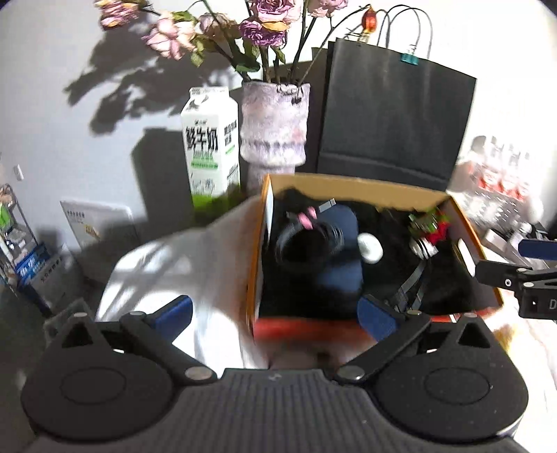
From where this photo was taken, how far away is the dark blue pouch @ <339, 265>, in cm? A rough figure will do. It's 31 centimeters away.
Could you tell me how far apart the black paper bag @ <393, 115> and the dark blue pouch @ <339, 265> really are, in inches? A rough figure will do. Looks like 10 inches.
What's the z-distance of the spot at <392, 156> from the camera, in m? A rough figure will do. It's about 0.40 meters away.
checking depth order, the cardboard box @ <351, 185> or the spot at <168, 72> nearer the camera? The closer one is the cardboard box @ <351, 185>.
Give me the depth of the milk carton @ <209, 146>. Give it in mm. The milk carton @ <209, 146> sits about 388 millimeters away.
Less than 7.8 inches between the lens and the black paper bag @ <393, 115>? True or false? False.
